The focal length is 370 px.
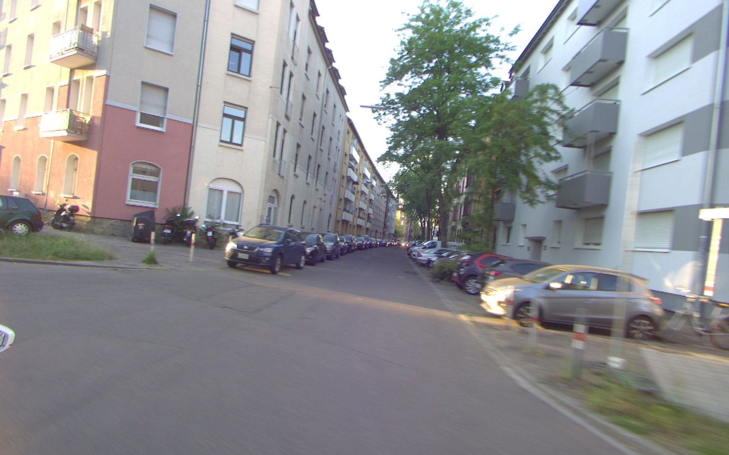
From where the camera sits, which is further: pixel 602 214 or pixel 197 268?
pixel 602 214

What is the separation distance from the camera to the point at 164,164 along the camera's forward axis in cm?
1783

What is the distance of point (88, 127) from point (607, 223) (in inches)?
901

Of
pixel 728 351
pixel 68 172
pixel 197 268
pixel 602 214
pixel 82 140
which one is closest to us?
pixel 728 351

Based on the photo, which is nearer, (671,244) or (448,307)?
(448,307)

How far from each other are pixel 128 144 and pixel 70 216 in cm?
394

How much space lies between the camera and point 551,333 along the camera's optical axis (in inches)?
313

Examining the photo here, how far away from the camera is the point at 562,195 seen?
17384 millimetres

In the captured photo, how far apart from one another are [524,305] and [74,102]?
21.8 metres

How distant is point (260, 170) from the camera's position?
65.8ft

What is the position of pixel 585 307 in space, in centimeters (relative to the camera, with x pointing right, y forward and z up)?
(489, 834, -150)

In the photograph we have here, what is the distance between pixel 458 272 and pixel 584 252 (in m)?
7.03

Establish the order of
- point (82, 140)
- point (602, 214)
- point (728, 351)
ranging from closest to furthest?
point (728, 351), point (602, 214), point (82, 140)

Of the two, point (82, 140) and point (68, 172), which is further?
point (68, 172)

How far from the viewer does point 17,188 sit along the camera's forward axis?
887 inches

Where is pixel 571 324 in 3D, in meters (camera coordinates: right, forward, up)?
(4.61, 8.42, -1.89)

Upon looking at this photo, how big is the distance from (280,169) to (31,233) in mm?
12274

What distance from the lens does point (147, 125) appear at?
829 inches

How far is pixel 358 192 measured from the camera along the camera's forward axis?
201 feet

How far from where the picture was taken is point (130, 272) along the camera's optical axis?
9.56 metres

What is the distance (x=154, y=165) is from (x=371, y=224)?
59.8 meters

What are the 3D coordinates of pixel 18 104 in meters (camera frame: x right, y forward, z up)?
(-20.71, 22.33, 7.62)

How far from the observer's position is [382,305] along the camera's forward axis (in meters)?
9.22
